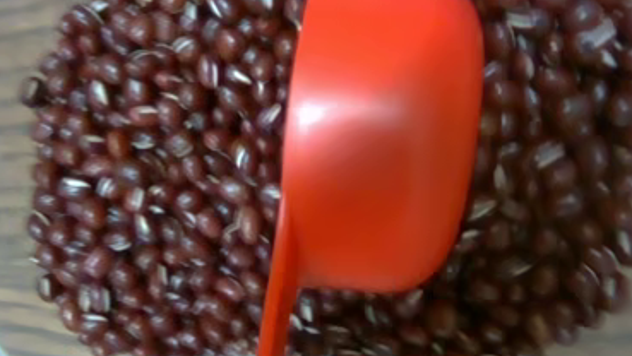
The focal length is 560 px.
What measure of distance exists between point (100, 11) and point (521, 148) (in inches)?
4.06

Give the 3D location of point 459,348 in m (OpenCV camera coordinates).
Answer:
(0.032, 0.038, 0.124)

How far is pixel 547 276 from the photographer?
4.72 inches

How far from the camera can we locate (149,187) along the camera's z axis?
0.132 metres

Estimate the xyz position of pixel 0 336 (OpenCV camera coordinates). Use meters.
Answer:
(-0.110, 0.055, 0.182)

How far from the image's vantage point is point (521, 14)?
0.120 meters

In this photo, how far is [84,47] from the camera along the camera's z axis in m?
0.134

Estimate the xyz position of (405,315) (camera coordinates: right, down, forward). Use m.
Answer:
(0.020, 0.031, 0.125)

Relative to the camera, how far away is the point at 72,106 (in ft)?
0.444

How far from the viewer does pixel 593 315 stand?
0.120 meters

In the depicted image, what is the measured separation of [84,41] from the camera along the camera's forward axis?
5.26 inches

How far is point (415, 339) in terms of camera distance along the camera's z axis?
12.5cm

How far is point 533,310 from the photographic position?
0.121 metres
